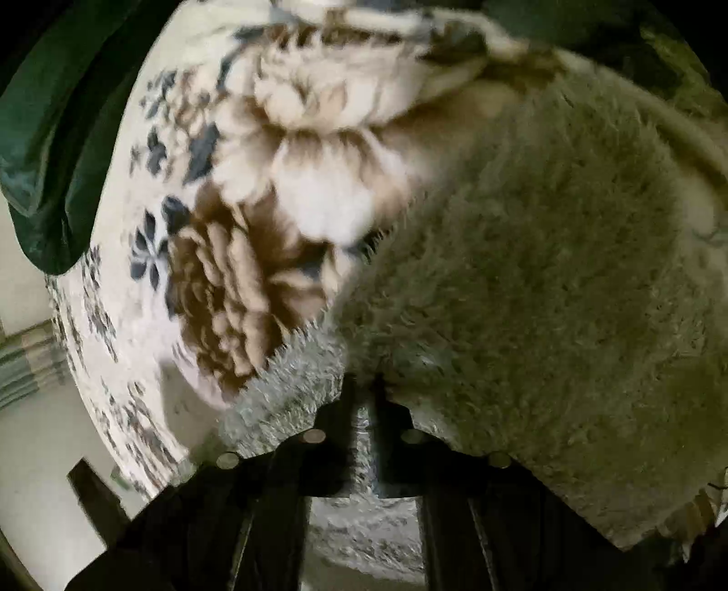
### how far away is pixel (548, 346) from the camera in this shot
7.9 cm

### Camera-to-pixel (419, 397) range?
9.8 cm

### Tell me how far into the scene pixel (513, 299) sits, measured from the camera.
8.3 cm

